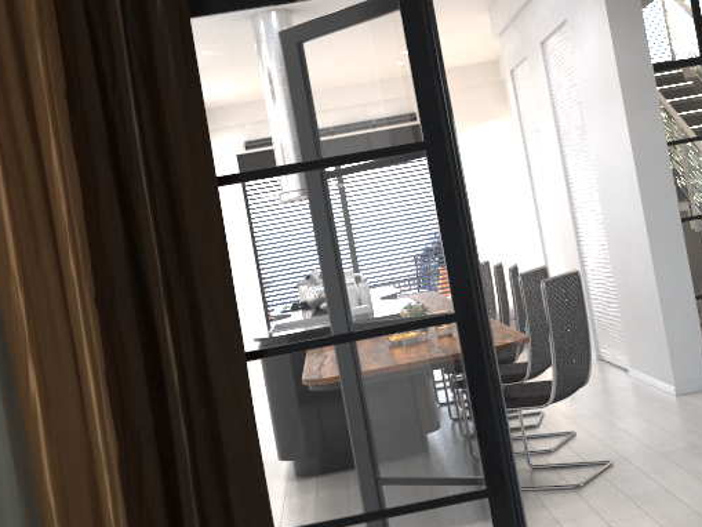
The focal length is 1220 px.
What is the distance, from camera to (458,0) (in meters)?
11.1

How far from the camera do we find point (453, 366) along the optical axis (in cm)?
360

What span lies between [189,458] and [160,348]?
0.29 meters

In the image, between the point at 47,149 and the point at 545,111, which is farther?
the point at 545,111

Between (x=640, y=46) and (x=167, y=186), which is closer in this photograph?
(x=167, y=186)

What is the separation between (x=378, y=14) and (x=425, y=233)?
2.17ft

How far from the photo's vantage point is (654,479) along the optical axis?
576 centimetres

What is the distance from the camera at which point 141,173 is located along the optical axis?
320cm

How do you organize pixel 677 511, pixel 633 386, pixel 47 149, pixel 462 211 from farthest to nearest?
pixel 633 386, pixel 677 511, pixel 462 211, pixel 47 149

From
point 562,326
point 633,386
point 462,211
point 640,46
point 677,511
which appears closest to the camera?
point 462,211

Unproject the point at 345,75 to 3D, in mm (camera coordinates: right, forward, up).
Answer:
(-16, 3580, 553)

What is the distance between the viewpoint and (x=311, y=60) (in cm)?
358

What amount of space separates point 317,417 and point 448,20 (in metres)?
9.06

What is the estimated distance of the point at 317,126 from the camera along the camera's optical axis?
11.7 ft

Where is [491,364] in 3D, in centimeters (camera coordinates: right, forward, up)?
(41, 358, -30)

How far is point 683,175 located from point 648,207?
41 centimetres

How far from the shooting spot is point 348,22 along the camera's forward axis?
3.58 meters

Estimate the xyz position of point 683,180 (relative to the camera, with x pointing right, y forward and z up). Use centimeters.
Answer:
(221, 799, 55)

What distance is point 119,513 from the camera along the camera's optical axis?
3.27 meters

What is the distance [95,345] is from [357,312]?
76 centimetres

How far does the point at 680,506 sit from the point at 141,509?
2.77m

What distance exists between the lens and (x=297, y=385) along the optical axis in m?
3.59

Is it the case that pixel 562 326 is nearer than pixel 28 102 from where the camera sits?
No
